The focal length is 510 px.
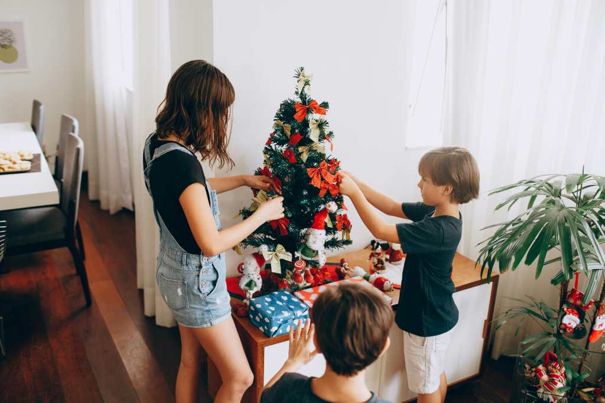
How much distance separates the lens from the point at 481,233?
105 inches

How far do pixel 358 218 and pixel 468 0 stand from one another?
1157 millimetres

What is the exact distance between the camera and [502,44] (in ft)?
7.99

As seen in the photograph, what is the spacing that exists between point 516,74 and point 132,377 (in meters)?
2.27

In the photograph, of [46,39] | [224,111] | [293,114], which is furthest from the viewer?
[46,39]

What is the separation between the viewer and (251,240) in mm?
2014

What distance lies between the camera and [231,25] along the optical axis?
2029 mm

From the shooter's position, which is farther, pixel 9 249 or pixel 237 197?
pixel 9 249

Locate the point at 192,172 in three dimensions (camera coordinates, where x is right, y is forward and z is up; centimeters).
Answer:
(-31, 145, 8)

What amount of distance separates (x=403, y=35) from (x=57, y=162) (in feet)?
8.61

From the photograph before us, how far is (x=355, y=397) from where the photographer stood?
1.15m

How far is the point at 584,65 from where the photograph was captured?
2195 millimetres

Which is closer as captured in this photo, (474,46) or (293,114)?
(293,114)

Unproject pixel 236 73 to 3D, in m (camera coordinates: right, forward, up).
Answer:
(-0.27, 2.09, 0.52)

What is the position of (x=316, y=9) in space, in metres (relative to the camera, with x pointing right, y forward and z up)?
(0.06, 2.21, 0.82)

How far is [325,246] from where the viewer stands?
217cm

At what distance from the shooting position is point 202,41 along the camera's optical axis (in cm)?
213

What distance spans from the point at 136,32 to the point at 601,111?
7.36 ft

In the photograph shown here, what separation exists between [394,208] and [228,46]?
92cm

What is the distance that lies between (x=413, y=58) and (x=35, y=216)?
2.28 m

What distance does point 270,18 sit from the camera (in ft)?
6.90

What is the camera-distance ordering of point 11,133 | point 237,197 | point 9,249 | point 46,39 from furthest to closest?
point 46,39 > point 11,133 > point 9,249 > point 237,197
